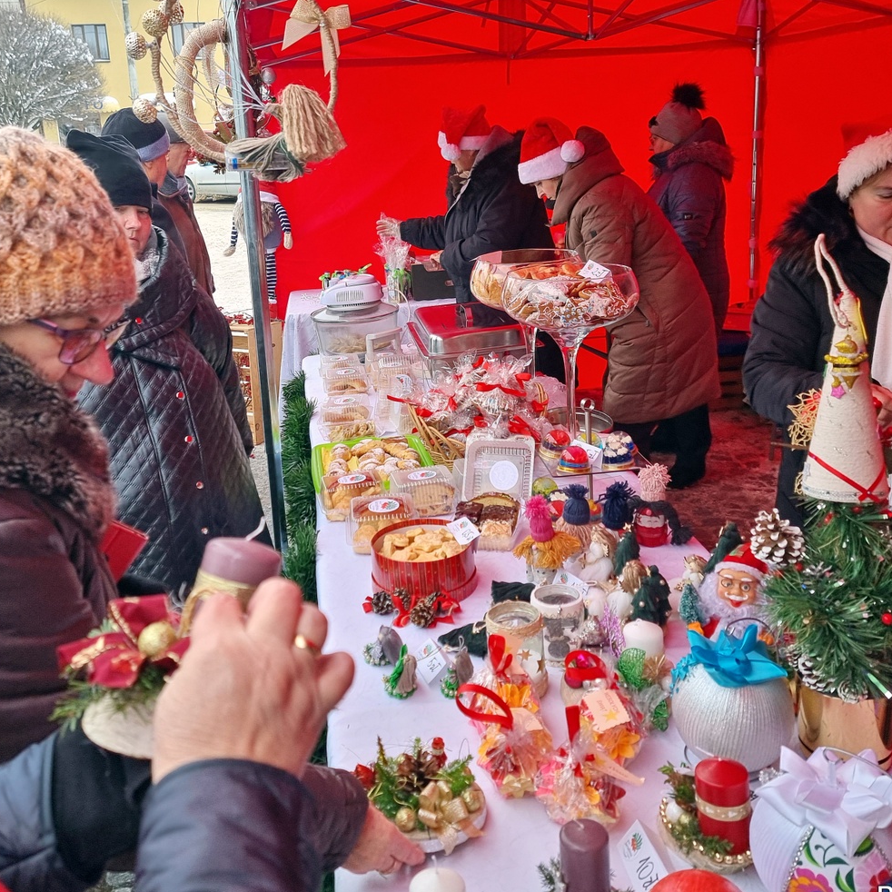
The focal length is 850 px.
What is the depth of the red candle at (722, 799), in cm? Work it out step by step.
Edges: (725, 758), (731, 854)
Physical size ≈ 12.9 cm
Apparent size = √((731 - 725)² + (854 - 758)²) = 96 px
Depth = focal length × physical size / apparent size = 850 × 12.9 / 96 = 114.2 cm
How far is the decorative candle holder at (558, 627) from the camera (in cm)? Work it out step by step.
Edges: (540, 585), (561, 662)
Physical size ≈ 16.1 cm
Apparent size = √((561 - 540)² + (662 - 585)²) = 80 px
Depth = focal length × physical size / apparent size = 850 × 16.1 / 80 = 171.1 cm
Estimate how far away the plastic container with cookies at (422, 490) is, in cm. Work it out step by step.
Edges: (389, 490), (454, 490)
Physical size ≈ 18.5 cm
Apparent size = 454 - 389 = 65 px
Depth = focal length × physical size / apparent size = 850 × 18.5 / 65 = 241.9 cm
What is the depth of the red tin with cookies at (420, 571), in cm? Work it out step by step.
Edges: (370, 556), (474, 556)
Physical size ≈ 24.0 cm
Apparent size = 474 - 370 = 104 px
Depth = focal length × physical size / apparent size = 850 × 24.0 / 104 = 196.2 cm
